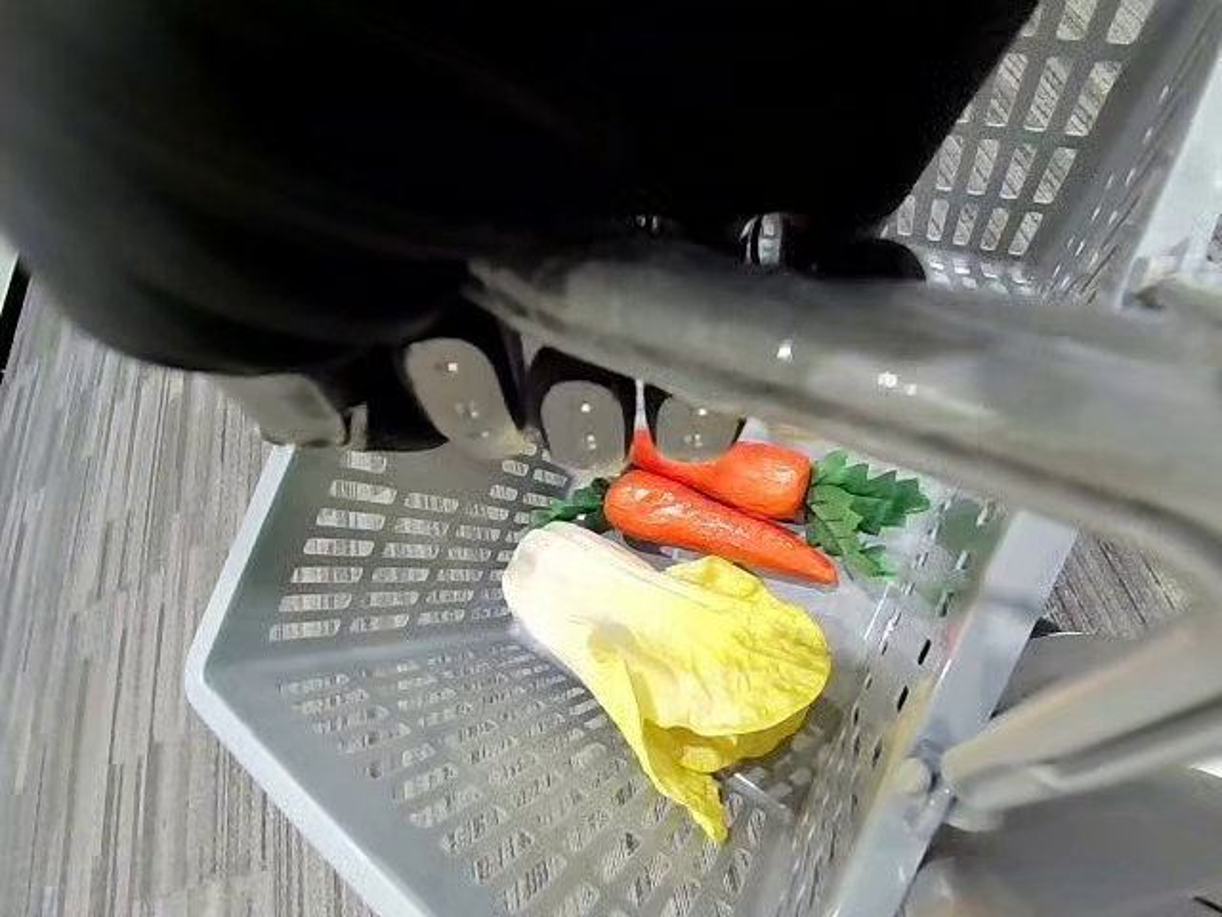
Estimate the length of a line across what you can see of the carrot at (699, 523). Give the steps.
True size ≈ 13.7 cm
Endpoints: (608, 493), (835, 569)
Apparent size = √((835 − 608)² + (569 − 493)²) = 239 px
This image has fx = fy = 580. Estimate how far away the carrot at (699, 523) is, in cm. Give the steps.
Distance from the camera = focal length × true size / apparent size = 580 × 13.7 / 239 = 33.2 cm
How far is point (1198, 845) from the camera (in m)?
0.097
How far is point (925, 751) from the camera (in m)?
0.109
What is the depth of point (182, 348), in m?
0.063
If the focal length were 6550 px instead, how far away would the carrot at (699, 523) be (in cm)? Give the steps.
Distance from the camera = focal length × true size / apparent size = 6550 × 13.7 / 239 = 375.5 cm
